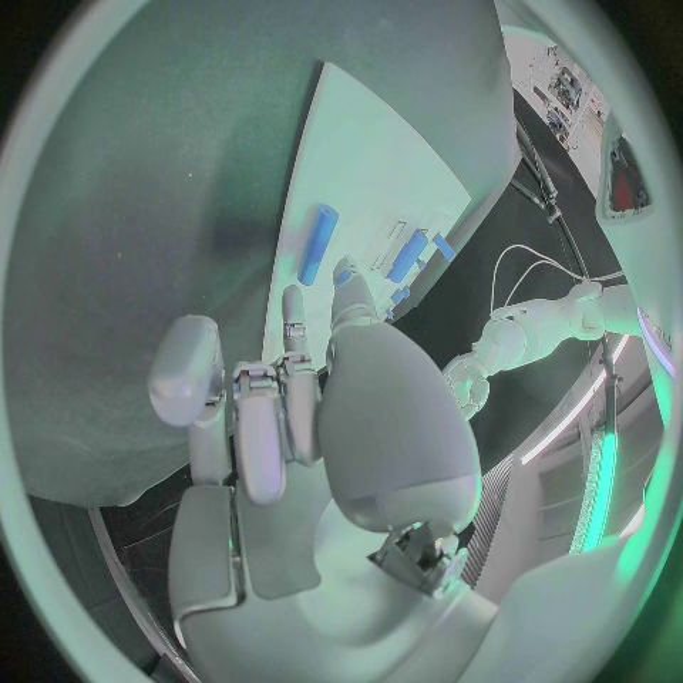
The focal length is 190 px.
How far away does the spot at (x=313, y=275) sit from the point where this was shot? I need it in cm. 13.6 centimetres
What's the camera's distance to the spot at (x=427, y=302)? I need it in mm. 867 millimetres
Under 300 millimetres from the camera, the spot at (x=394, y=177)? Yes
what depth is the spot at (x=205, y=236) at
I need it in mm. 80 millimetres
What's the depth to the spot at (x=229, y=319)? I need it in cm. 13.6 centimetres
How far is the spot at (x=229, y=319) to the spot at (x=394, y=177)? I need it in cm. 15.9 centimetres
